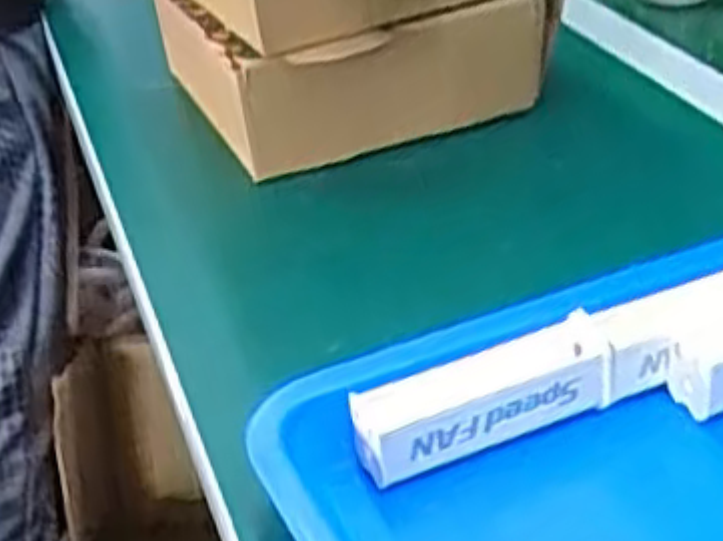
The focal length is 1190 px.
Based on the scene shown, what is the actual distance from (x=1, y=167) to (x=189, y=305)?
0.319 metres

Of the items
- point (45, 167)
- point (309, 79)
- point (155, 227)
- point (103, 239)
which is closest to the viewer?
point (309, 79)

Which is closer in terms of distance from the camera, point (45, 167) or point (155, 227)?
point (155, 227)

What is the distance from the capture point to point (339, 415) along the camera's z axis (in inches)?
18.64

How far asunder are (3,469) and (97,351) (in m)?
0.137

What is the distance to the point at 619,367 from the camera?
477 mm

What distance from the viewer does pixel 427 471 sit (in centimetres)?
45.9

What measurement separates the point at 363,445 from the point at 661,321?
5.29 inches

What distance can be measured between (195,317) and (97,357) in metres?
0.387

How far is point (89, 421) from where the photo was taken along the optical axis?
115.5 centimetres

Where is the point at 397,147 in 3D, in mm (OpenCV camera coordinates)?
(23, -78, 751)

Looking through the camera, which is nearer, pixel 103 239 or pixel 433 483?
pixel 433 483

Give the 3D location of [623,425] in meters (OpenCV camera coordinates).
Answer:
(0.106, 0.062, 0.485)

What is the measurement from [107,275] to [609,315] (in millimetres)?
1000

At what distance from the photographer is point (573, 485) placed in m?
0.479

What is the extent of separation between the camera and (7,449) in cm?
106.5

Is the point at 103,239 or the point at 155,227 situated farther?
the point at 103,239

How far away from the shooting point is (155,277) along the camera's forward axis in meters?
0.794

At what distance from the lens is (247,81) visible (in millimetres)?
669

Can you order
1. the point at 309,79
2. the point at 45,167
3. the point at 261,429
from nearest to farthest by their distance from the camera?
the point at 261,429 → the point at 309,79 → the point at 45,167

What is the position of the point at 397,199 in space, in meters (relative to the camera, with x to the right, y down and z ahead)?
(0.021, -0.042, 0.710)

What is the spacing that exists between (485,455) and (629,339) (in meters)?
0.074

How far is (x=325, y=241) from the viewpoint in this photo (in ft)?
2.297
